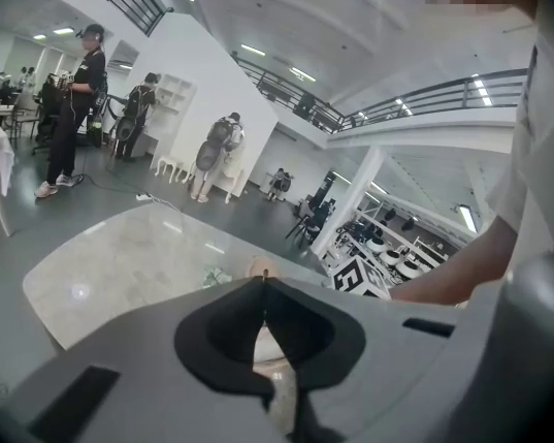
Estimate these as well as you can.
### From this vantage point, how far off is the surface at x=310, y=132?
around 4.427 metres

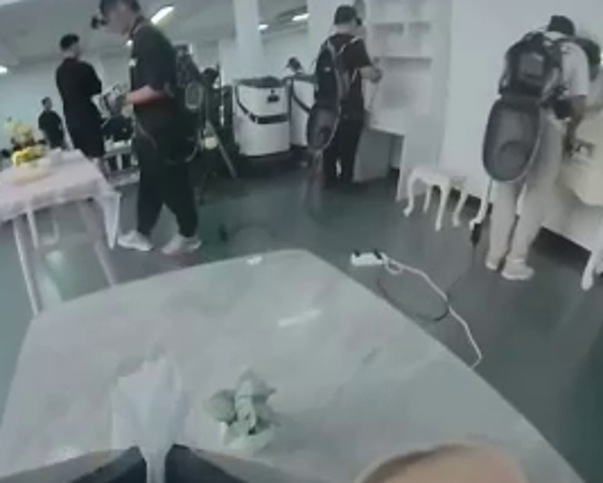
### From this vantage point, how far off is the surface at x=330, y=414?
around 0.446 metres

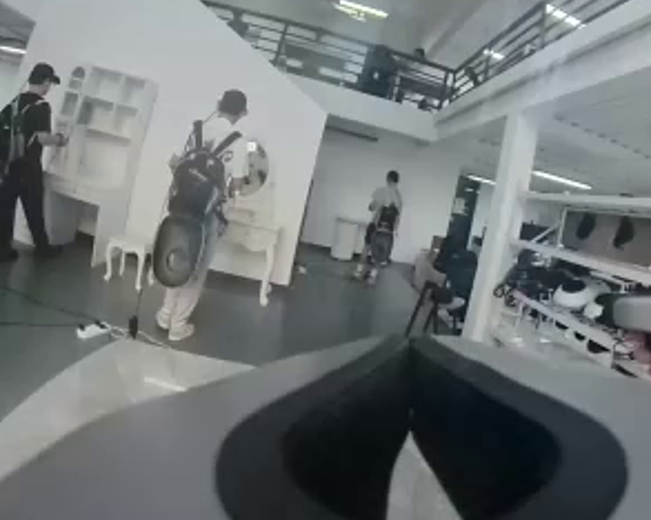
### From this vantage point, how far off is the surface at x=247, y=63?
around 3.357 metres

